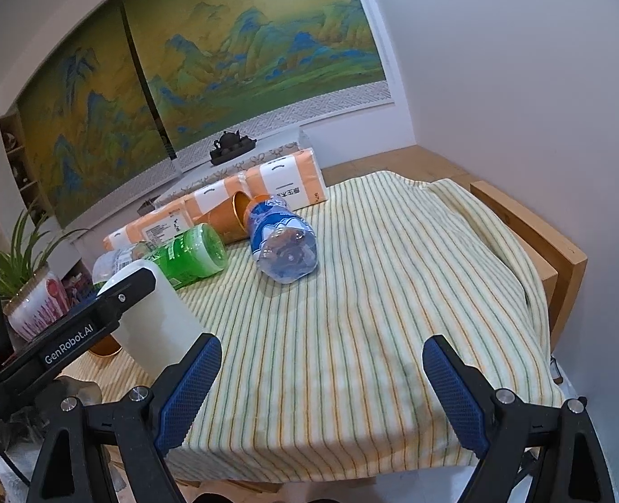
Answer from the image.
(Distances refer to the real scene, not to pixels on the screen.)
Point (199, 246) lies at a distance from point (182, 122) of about 67.8 inches.
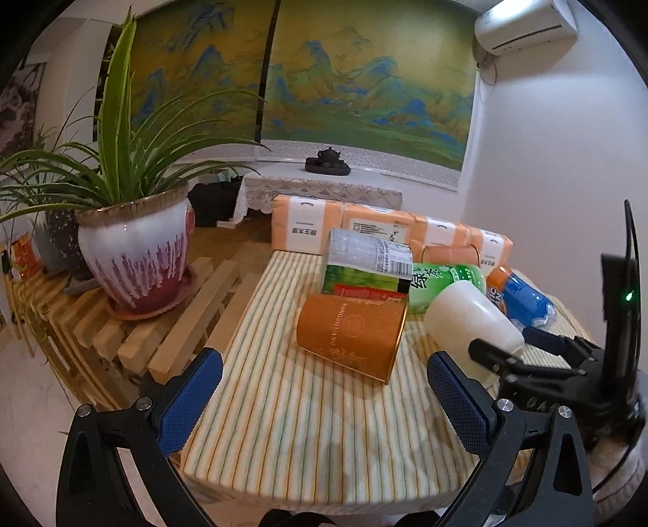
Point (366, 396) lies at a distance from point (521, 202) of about 57.5 inches.
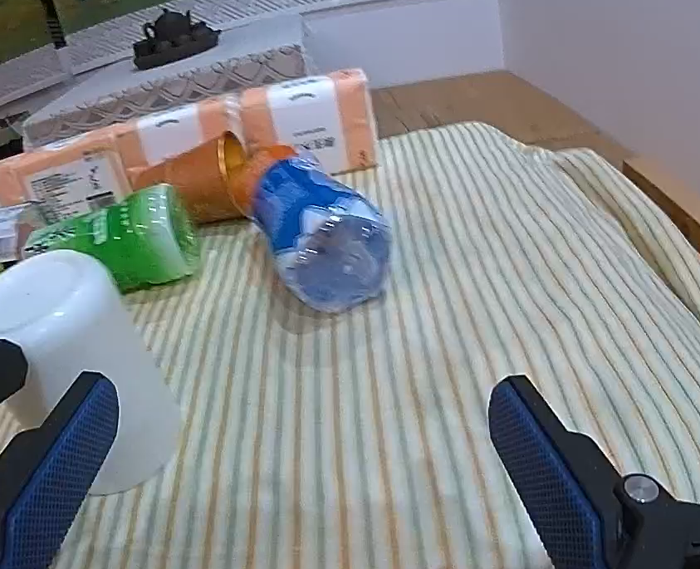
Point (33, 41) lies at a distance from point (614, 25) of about 75.5 inches.
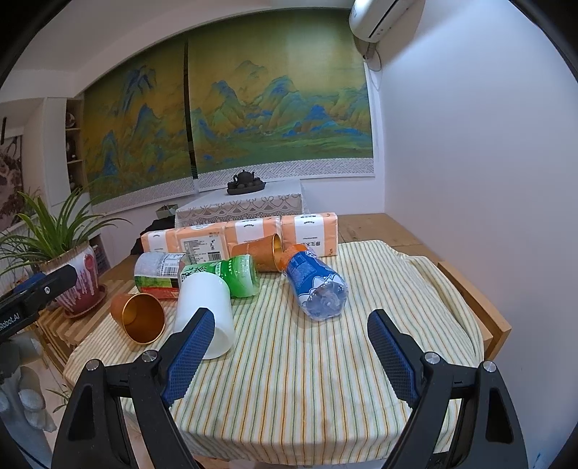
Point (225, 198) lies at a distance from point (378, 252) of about 41.0 inches.
